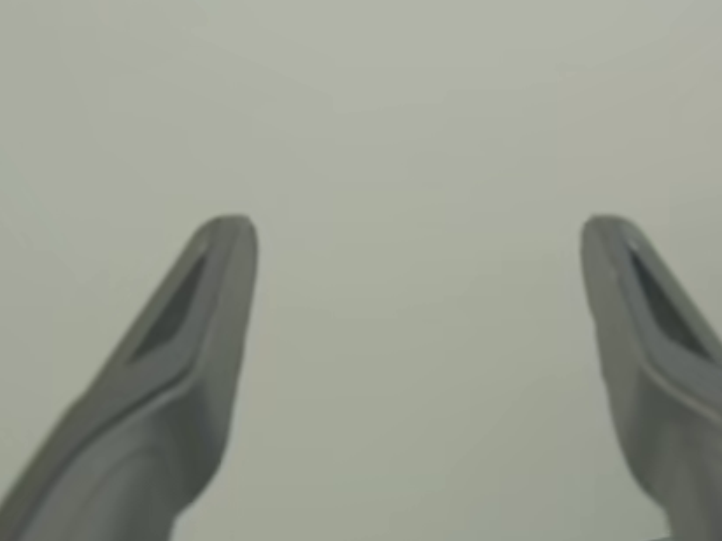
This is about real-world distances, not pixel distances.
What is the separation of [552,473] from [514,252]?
0.21 m

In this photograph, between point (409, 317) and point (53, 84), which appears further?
point (409, 317)

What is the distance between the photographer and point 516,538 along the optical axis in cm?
75.6

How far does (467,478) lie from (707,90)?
14.47 inches

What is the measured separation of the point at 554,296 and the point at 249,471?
10.62 inches

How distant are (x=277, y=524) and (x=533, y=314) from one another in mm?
261

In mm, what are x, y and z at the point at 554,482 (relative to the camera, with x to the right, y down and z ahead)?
(166, 180, 740)

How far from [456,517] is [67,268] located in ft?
1.22

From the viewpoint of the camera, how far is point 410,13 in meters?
0.57

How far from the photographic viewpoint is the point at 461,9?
56.9 cm

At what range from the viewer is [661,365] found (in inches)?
3.21

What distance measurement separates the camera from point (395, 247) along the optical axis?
0.63 m

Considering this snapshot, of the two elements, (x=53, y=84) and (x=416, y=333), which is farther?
(x=416, y=333)

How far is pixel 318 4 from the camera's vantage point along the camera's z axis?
55.4cm

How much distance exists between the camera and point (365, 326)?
0.65m

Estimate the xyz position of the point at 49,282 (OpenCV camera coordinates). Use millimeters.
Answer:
(-207, 6, 600)

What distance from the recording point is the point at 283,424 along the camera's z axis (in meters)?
0.67

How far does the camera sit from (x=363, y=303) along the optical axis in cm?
64.4

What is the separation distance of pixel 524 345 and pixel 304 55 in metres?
0.29

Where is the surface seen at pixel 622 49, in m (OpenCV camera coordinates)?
(0.191, -0.161, 0.599)
